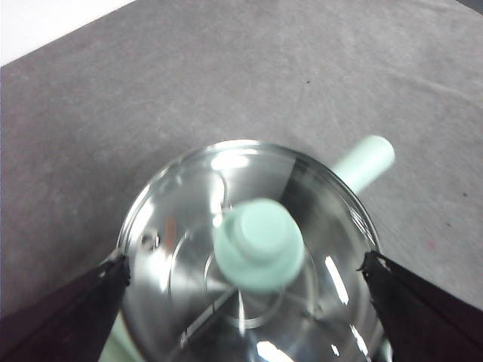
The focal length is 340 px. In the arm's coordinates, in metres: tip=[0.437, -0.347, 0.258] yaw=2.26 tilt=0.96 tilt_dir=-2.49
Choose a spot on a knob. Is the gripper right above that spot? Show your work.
Knob: pixel (259, 243)
Spot straight below the gripper: (239, 330)
Gap right in the image ≈ 0.007 m
Gap up in the image ≈ 0.023 m
Image right, in the arm's axes = (cos(yaw), sin(yaw)) = (cos(2.26), sin(2.26)) = (-0.636, 0.772)
Image up, in the arm's axes = (-sin(yaw), cos(yaw)) = (-0.772, -0.636)
Move = gap right * image right + gap up * image up = 0.007 * (-0.636, 0.772) + 0.023 * (-0.772, -0.636) = (-0.022, -0.009) m
Target = tip + move = (0.437, -0.347) + (-0.022, -0.009) = (0.415, -0.356) m
Distance to move = sqrt((-0.022)^2 + (-0.009)^2) = 0.024 m
Lined up (within 0.02 m)? 0.024 >= 0.02, so no
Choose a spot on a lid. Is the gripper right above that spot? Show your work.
Lid: pixel (180, 227)
Spot straight below the gripper: (239, 330)
Gap right in the image ≈ -0.040 m
Gap up in the image ≈ 0.057 m
Image right, in the arm's axes = (cos(yaw), sin(yaw)) = (cos(2.26), sin(2.26)) = (-0.636, 0.772)
Image up, in the arm's axes = (-sin(yaw), cos(yaw)) = (-0.772, -0.636)
Move = gap right * image right + gap up * image up = -0.040 * (-0.636, 0.772) + 0.057 * (-0.772, -0.636) = (-0.019, -0.067) m
Target = tip + move = (0.437, -0.347) + (-0.019, -0.067) = (0.418, -0.414) m
Distance to move = sqrt((-0.019)^2 + (-0.067)^2) = 0.070 m
Lined up (within 0.02 m)? 0.070 >= 0.02, so no
